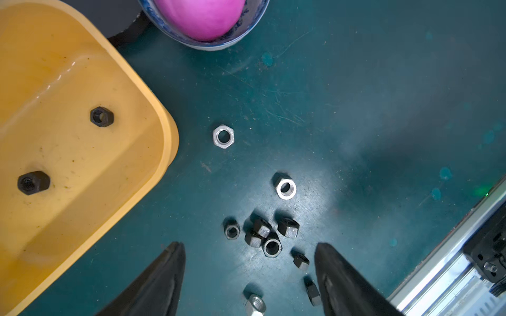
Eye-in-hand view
<question>Were the silver nut at column 224, row 145 swapped with the black nut at column 101, row 115, would the silver nut at column 224, row 145 move toward the left side of the frame?</question>
<answer>Yes.</answer>
<question>Suppose a straight sweep across the picture passes the black nut at column 101, row 115 and then the grey nut at column 288, row 226. Does it end on the left or right side?</question>
<answer>Right.</answer>
<question>Would packing the grey nut at column 288, row 226 away shrink the tally of items left of the gripper in the camera's view?</question>
<answer>No.</answer>
